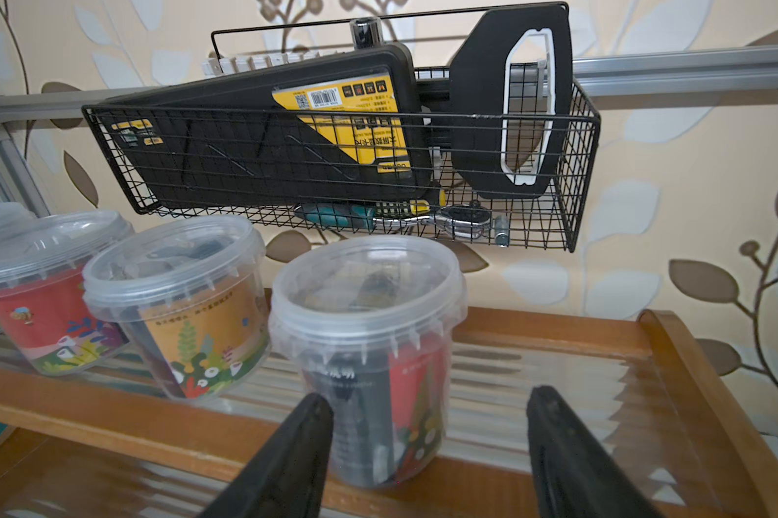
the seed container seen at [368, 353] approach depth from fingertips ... 0.8 centimetres
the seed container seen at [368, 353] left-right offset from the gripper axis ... Left by 1.7 centimetres
